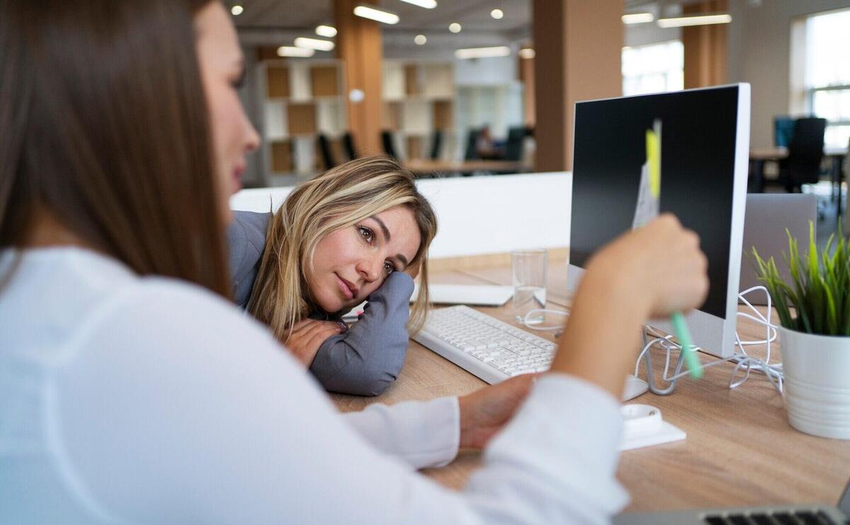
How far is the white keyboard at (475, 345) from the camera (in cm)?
130.3
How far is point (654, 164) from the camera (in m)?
0.647
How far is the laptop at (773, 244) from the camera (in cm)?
156.7
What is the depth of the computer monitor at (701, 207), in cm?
100.6
